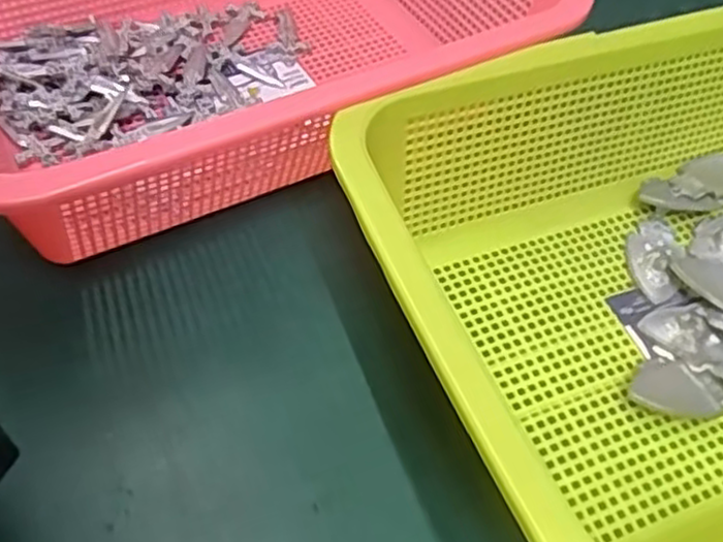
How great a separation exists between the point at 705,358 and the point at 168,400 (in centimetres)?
20.1

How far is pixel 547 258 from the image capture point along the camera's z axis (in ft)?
1.08

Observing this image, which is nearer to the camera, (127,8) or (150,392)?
(150,392)

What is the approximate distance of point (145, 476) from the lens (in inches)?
10.16

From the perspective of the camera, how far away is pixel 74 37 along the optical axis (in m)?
0.35

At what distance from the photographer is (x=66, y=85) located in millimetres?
333

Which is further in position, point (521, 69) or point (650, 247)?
point (650, 247)

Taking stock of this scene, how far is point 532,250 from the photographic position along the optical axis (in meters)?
0.33

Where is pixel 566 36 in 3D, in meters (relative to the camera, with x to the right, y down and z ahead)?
(0.082, -0.093, 0.303)

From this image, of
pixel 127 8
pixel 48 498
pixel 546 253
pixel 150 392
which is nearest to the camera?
pixel 48 498

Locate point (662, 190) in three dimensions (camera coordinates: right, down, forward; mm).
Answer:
(134, -36, 346)

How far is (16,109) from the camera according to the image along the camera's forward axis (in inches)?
12.88

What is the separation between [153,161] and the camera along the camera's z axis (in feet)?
0.78

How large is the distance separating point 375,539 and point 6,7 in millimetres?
287

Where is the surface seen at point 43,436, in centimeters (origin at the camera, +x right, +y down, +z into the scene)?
(-10.7, 5.6, 26.4)

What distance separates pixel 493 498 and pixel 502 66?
0.15m

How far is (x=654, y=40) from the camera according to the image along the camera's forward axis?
0.31 m

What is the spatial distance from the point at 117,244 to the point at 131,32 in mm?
130

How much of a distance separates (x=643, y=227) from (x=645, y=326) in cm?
5.3

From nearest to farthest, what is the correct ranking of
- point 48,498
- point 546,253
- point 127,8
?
point 48,498 < point 546,253 < point 127,8

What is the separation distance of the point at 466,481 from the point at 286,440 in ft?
0.20

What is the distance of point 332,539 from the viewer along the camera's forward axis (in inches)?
10.03

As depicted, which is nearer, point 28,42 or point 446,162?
point 446,162
